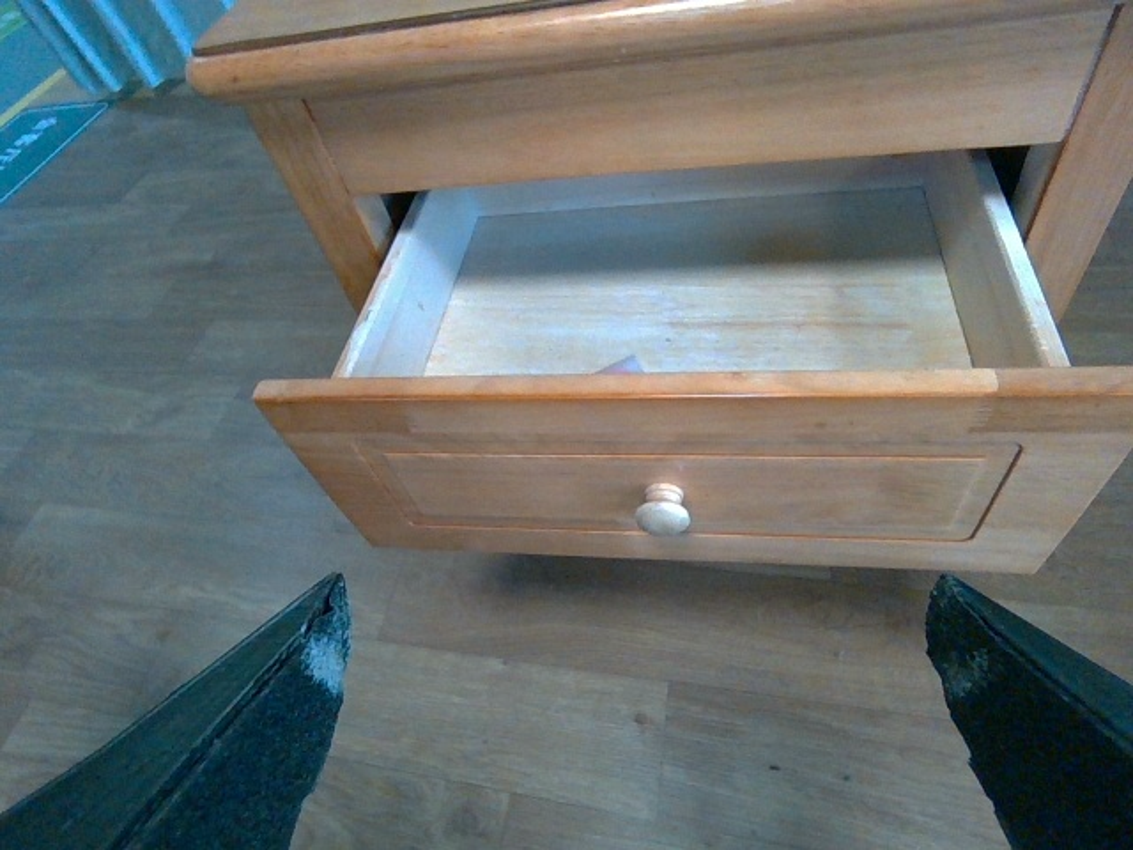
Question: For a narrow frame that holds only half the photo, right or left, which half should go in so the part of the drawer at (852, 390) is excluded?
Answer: Left

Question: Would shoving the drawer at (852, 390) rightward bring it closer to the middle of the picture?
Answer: No

